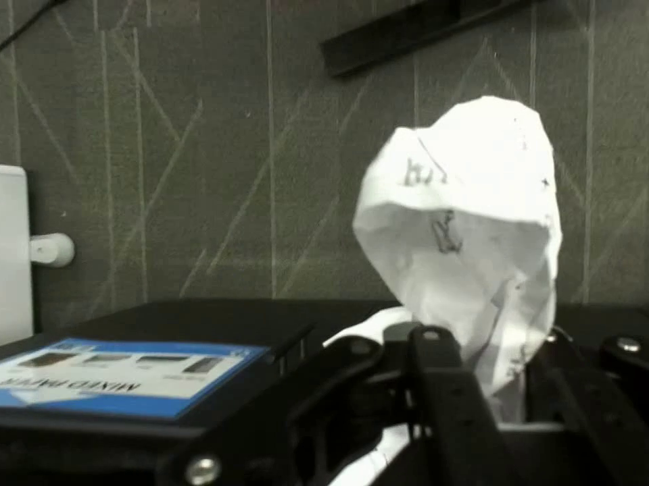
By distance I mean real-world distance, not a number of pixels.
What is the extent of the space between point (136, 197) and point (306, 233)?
41.0 centimetres

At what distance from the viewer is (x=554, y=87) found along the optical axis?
943mm

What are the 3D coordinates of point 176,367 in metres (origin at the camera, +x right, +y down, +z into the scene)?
(-0.163, 0.139, 0.566)

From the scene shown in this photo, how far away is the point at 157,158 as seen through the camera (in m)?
1.161

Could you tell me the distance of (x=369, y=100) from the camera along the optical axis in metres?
1.032

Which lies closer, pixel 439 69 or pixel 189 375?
pixel 189 375

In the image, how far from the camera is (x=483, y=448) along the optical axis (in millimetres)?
77

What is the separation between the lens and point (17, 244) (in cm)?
116.8

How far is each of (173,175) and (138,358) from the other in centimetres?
63.0

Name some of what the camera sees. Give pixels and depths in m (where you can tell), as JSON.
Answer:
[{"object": "white paper", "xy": [478, 182]}, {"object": "label", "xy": [126, 367], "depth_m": 0.572}]

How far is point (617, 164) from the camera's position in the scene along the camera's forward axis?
3.041ft

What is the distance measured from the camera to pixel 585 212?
0.948 metres

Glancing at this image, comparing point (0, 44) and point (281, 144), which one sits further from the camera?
point (0, 44)

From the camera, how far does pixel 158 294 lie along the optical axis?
1185 mm

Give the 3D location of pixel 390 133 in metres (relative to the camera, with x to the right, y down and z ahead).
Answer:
(0.138, -0.228, 1.027)

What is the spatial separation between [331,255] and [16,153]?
2.626 ft

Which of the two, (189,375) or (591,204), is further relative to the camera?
(591,204)

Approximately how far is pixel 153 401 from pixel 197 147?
77.3 cm
